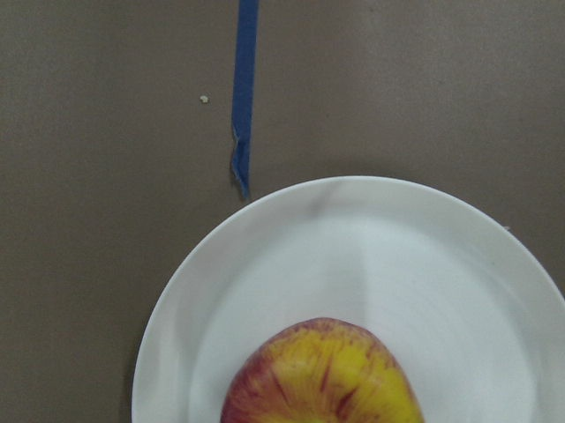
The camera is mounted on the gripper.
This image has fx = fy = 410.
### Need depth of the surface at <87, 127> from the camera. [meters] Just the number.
0.20

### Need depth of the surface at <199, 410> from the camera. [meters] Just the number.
0.18

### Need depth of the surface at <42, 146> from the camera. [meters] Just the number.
0.20

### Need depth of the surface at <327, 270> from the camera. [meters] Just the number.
0.18

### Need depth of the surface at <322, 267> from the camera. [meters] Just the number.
0.18

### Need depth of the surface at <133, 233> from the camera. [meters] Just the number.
0.19

